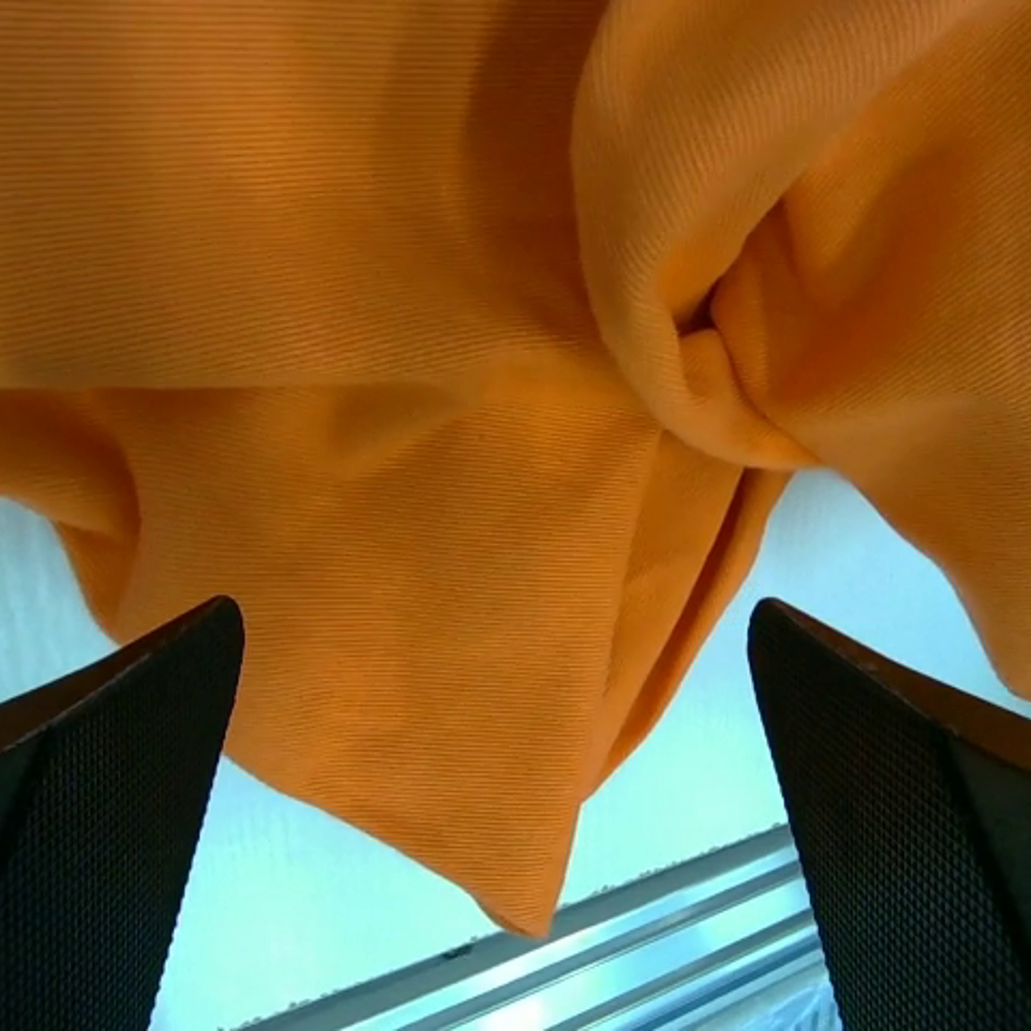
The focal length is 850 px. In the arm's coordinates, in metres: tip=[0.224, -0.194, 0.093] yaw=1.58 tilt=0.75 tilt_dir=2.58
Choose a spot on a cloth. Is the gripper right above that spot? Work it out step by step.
Cloth: at (426, 327)
Where the gripper would land: (385, 540)
Gap right in the picture ≈ 0.005 m
Gap up in the picture ≈ 0.049 m
Picture right, in the arm's axes = (cos(yaw), sin(yaw)) = (cos(1.58), sin(1.58)) = (-0.009, 1.000)
Picture up, in the arm's axes = (-sin(yaw), cos(yaw)) = (-1.000, -0.009)
Move = gap right · picture right + gap up · picture up = 0.005 · (-0.009, 1.000) + 0.049 · (-1.000, -0.009) = (-0.049, 0.005) m
Goal = tip + move = (0.224, -0.194) + (-0.049, 0.005) = (0.175, -0.189) m
Distance to move = √((-0.049)² + 0.005²) = 0.049 m
Lined up (within 0.02 m)? 0.049 ≥ 0.02, so no
